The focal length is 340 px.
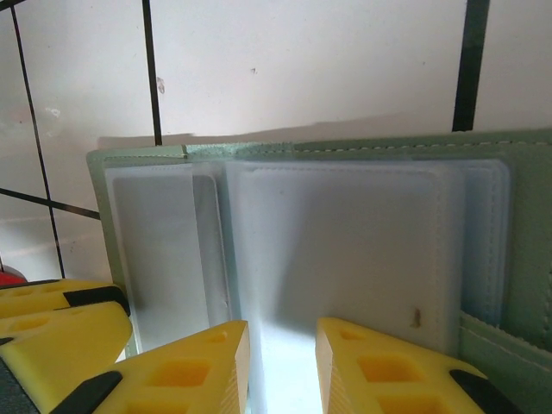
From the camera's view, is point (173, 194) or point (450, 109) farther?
point (173, 194)

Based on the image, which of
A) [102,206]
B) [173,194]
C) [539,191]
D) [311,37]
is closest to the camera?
[539,191]

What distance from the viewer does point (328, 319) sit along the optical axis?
0.282ft

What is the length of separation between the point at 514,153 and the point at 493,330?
0.115 ft

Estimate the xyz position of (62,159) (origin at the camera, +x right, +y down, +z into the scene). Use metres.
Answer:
(-0.107, -0.026, 0.169)

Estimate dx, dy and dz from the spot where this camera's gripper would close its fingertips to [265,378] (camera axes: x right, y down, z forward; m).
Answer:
(-0.005, 0.018, 0.014)

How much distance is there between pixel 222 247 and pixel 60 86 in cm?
11.7

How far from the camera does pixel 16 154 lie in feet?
0.65

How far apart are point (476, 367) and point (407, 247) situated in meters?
0.03

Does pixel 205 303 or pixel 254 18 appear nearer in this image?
pixel 254 18

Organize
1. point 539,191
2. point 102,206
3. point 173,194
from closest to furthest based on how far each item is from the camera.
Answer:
point 539,191 → point 173,194 → point 102,206

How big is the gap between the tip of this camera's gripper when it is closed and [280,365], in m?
0.01

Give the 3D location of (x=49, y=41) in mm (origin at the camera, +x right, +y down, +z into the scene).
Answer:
(-102, -76, 152)

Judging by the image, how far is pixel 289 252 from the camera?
0.09 m

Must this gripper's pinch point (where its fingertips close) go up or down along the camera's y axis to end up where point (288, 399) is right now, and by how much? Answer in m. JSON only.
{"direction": "down", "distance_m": 0.024}

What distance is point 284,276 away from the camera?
0.303 feet

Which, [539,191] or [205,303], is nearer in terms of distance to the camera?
[539,191]

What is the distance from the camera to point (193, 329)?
124 mm

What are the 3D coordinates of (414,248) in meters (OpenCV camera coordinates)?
(0.029, 0.008, 0.070)

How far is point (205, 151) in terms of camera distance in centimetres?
11.3

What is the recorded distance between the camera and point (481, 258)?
0.07 m

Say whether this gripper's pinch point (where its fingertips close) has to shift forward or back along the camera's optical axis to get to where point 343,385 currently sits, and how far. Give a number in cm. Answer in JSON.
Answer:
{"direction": "back", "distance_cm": 3.3}

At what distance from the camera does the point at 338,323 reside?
0.08m

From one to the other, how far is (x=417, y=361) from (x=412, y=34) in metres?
0.07

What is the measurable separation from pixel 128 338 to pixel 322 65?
0.387ft

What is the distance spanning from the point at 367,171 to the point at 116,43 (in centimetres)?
11.1

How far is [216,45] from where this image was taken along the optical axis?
0.10 m
